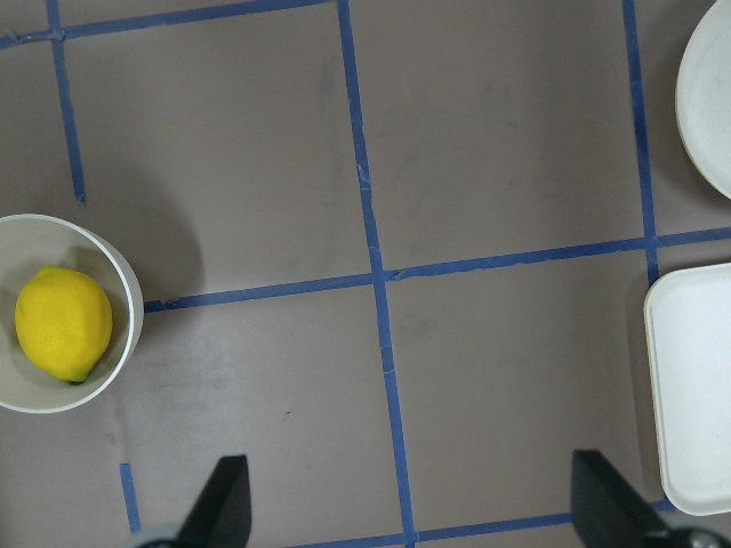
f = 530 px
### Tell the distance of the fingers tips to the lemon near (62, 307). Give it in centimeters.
Something like 34.7 centimeters.

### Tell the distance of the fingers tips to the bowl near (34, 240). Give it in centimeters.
Something like 40.0 centimeters.

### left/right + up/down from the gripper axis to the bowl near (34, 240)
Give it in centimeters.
Go 28.4 centimeters left and 5.5 centimeters up.

